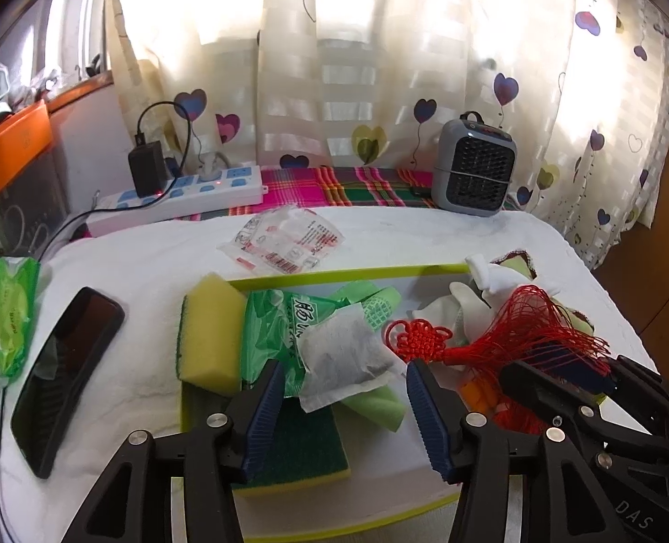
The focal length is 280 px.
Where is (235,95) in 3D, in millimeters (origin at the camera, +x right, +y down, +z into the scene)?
(-141, -253, 327)

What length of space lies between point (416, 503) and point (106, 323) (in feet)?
0.773

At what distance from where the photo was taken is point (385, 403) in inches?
5.03

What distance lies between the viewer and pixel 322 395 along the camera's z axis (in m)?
0.119

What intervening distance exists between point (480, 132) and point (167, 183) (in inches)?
16.51

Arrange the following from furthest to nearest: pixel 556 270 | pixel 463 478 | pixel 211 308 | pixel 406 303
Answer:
pixel 556 270
pixel 406 303
pixel 211 308
pixel 463 478

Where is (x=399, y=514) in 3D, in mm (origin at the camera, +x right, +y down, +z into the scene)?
(27, 104, 85)

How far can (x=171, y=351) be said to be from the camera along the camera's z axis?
0.545 ft

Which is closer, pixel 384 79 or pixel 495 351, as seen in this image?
pixel 495 351

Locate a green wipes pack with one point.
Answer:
(7, 316)

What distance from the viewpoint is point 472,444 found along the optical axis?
62mm

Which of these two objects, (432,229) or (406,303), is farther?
(432,229)

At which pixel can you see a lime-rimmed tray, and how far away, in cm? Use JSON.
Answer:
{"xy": [345, 274], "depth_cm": 19.2}

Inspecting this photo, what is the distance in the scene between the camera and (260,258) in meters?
0.230

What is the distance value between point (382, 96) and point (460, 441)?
43.6cm

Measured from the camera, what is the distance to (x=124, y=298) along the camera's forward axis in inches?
7.56

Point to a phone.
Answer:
[66,375]

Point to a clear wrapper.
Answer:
[281,245]

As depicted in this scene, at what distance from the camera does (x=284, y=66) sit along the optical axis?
0.967 feet

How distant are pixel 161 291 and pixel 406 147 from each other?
1.355ft

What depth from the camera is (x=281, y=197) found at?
0.359 metres
